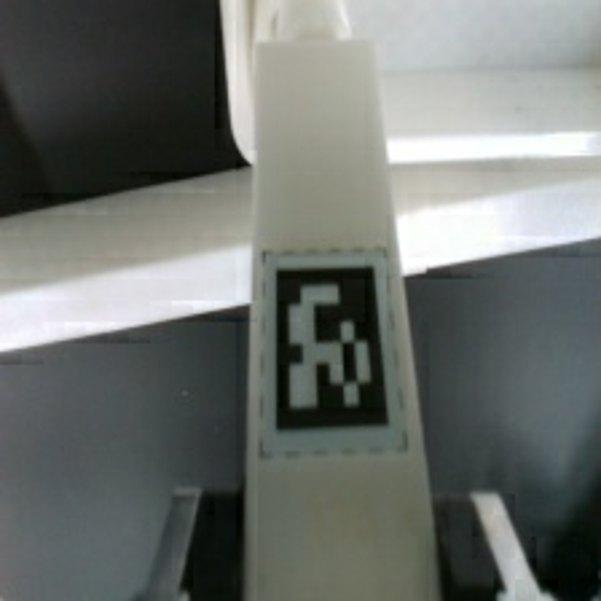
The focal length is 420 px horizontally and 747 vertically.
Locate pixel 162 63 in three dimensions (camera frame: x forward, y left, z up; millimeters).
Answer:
(168, 56, 52)

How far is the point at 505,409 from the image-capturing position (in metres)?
0.285

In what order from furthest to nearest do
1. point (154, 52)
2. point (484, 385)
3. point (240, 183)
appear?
point (484, 385)
point (240, 183)
point (154, 52)

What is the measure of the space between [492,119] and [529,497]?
0.238 m

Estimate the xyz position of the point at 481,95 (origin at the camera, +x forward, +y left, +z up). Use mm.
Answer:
(174, -72, 46)

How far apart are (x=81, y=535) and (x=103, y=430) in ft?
0.298

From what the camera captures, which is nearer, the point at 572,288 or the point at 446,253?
the point at 446,253

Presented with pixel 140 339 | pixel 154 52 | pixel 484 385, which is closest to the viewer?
pixel 154 52

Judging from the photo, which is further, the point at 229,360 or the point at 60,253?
the point at 229,360

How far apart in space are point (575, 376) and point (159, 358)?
260 mm

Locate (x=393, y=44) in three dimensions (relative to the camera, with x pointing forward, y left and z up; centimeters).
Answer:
(16.7, -3.5, 5.6)

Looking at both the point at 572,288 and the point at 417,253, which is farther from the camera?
the point at 572,288

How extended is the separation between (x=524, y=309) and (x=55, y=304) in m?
0.239

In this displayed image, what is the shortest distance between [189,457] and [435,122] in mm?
204

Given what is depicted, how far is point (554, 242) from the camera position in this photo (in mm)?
182

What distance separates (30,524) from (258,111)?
12.46 inches

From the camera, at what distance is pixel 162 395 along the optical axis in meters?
0.259

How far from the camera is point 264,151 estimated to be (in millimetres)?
93

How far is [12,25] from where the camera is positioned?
0.158 meters

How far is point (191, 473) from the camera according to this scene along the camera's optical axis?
11.77 inches

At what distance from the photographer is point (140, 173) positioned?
190 mm

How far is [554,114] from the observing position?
6.88 inches

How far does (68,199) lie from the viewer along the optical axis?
19.4cm
